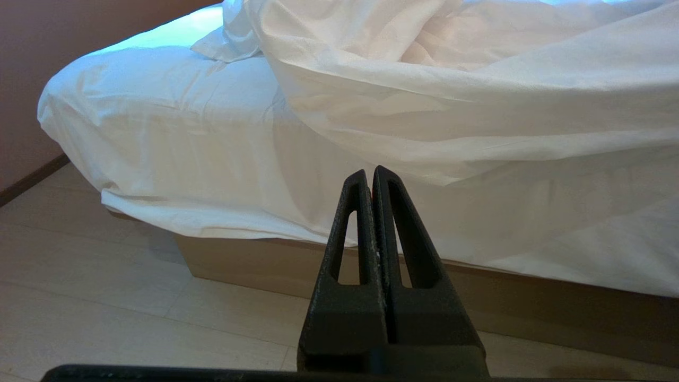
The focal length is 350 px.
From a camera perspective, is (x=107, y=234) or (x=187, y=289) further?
(x=107, y=234)

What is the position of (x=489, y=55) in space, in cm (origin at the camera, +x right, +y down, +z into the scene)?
(20.0, -18.7, 46.5)

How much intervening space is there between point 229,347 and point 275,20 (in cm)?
75.4

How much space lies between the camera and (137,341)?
83.1cm

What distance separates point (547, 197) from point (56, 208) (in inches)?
58.39

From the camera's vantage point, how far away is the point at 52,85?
2.105ft

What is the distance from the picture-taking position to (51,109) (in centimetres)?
65.2

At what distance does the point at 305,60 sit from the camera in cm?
28.8

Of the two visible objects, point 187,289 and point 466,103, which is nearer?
point 466,103

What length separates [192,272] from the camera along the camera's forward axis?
0.95 m

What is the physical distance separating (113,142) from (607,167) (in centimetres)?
79.6

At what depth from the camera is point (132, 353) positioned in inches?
31.92

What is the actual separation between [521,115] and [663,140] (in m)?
0.14

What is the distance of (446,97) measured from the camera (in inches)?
10.46

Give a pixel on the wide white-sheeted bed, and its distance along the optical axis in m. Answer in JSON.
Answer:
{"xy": [175, 153], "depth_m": 0.619}

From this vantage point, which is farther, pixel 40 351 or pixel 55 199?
pixel 55 199

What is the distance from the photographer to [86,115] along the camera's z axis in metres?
0.63

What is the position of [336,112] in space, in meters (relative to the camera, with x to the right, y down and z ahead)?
(-0.004, -0.075, 0.314)
